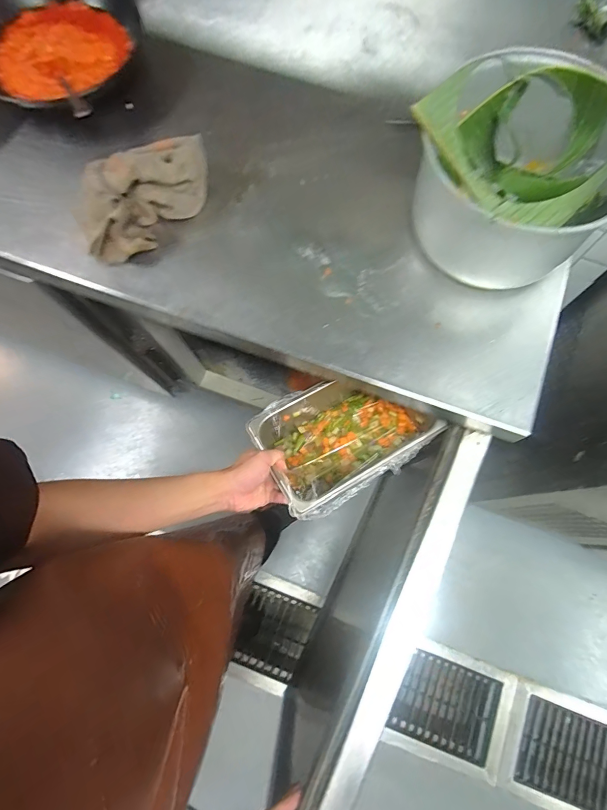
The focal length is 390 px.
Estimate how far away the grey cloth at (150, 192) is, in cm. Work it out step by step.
Endpoints: (79, 199), (207, 199)
Real size ~ 15.9 cm
Size in pixels = 207 - 79 = 128 px
Depth = focal length * real size / size in pixels = 390 * 15.9 / 128 = 48.4 cm
